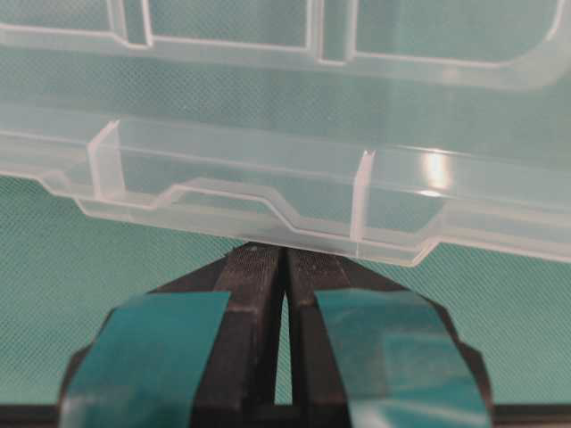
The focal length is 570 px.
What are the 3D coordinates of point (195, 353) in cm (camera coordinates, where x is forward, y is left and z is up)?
(7.4, 1.0, -1.9)

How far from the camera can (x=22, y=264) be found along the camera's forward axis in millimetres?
190

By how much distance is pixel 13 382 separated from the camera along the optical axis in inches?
8.34

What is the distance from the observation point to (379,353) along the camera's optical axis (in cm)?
7.3

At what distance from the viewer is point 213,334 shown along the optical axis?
0.259 ft

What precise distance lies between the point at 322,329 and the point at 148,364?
25 mm

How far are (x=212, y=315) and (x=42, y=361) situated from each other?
0.150 meters

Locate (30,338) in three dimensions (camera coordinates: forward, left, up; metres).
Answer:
(0.203, 0.088, -0.046)

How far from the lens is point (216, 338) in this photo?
0.078m

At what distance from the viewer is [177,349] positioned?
0.075 metres

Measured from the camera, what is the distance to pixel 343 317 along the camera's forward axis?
0.271 ft

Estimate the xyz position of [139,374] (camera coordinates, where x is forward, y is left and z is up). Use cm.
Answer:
(6.9, 1.7, -2.0)

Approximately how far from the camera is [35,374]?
211mm

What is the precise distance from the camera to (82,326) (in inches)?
7.91
